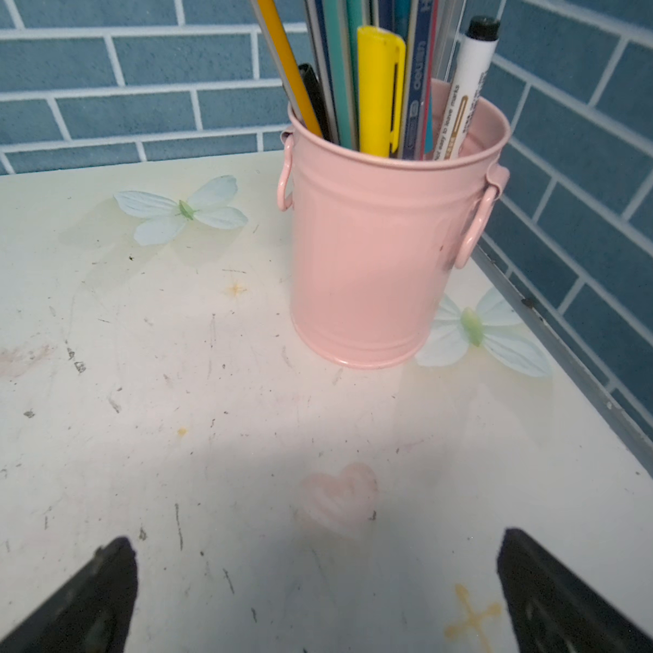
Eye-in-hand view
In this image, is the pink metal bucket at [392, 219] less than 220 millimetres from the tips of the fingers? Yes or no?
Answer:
Yes.
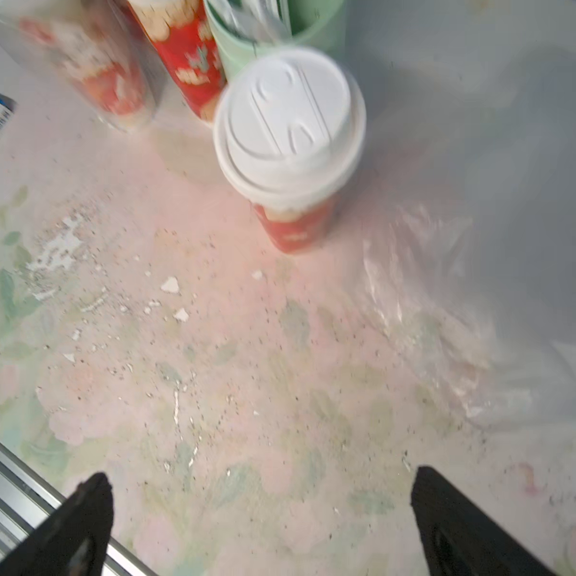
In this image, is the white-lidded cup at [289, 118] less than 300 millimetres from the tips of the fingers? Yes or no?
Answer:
Yes.
